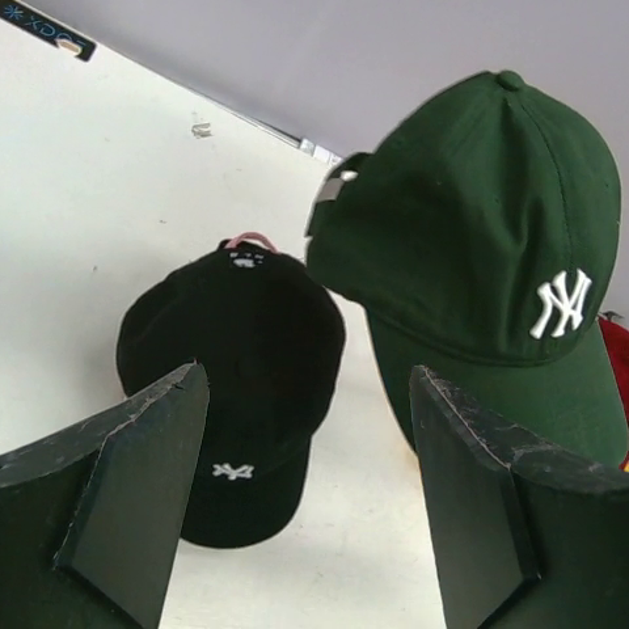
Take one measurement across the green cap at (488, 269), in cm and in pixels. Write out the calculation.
True size ≈ 16.6 cm
Edges: (312, 275), (614, 266)
Apparent size = sqrt((614 - 312)^2 + (275 - 266)^2) = 302 px
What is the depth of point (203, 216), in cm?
64.5
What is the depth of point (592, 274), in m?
0.266
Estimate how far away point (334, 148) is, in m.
0.782
